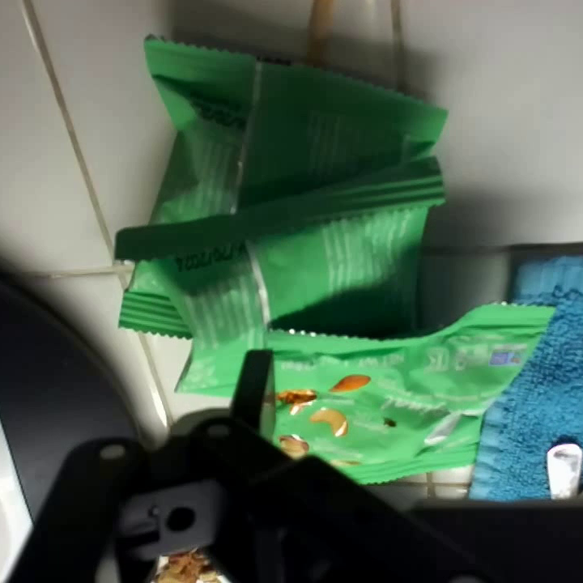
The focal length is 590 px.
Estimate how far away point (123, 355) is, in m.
0.25
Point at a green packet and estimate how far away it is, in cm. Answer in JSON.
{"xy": [282, 233], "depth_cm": 14.5}
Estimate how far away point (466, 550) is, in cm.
8.3
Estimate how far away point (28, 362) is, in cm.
22.2
